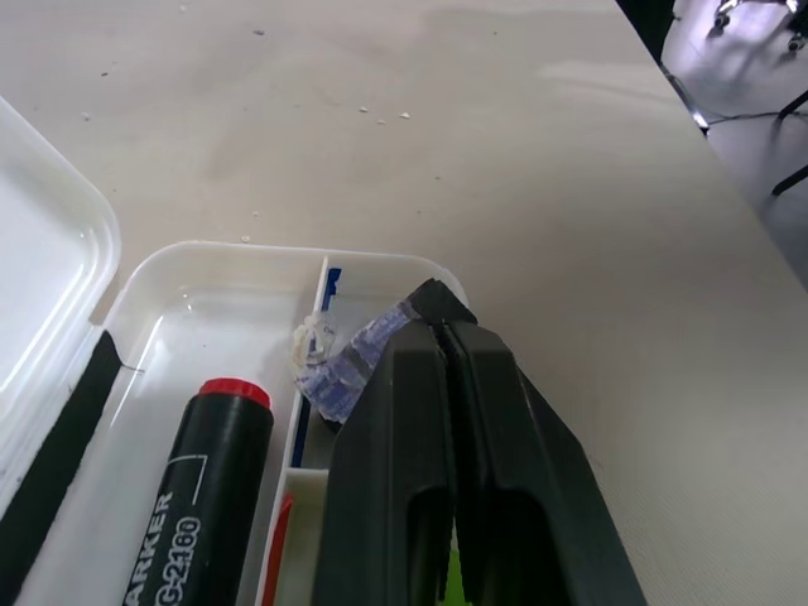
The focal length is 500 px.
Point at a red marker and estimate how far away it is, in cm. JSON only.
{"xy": [208, 493], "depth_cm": 10.0}
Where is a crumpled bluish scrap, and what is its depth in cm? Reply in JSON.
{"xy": [347, 366], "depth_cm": 12.2}
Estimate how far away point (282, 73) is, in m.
0.23
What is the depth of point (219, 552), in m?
0.10
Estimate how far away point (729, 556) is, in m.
0.11
